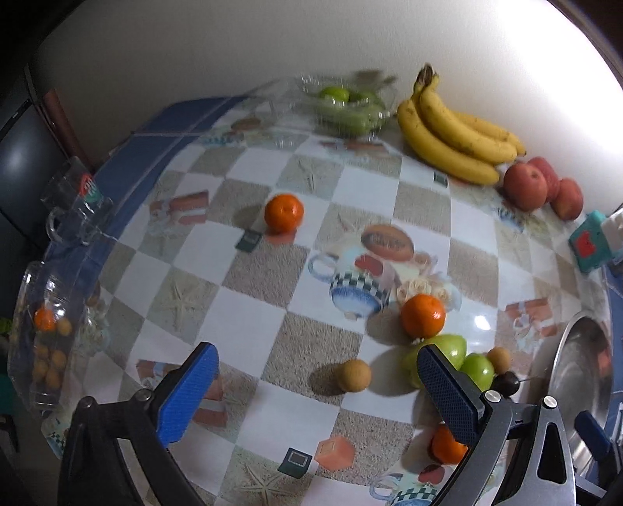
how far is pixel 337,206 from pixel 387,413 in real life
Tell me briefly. Straight-line distance, pixel 387,413 to pixel 337,206: 7.9 inches.
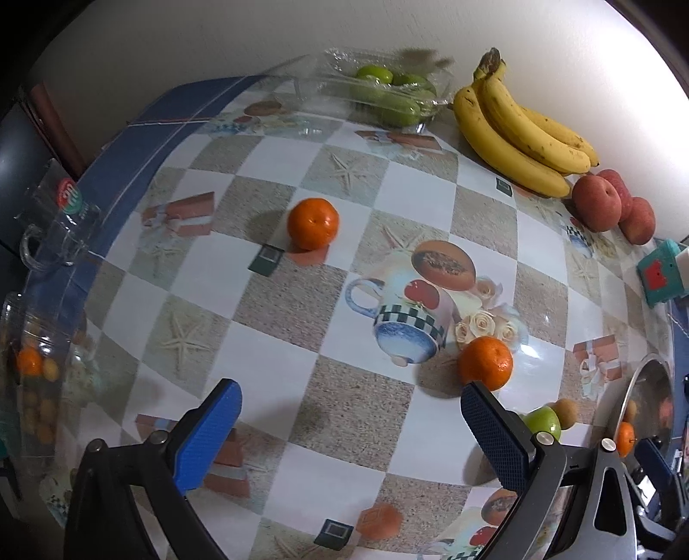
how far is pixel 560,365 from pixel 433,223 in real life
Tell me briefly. Straight-line distance, pixel 433,223 to pixel 560,365: 6.5 inches.
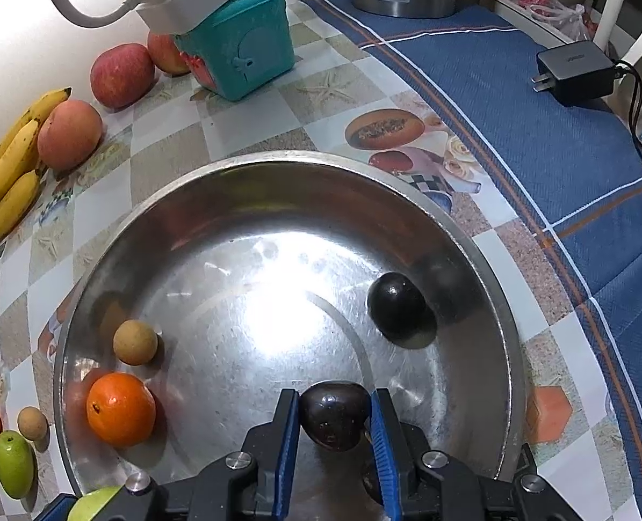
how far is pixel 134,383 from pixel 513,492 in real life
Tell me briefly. Straight-line distance, pixel 513,492 to pixel 134,383: 6.5 inches.
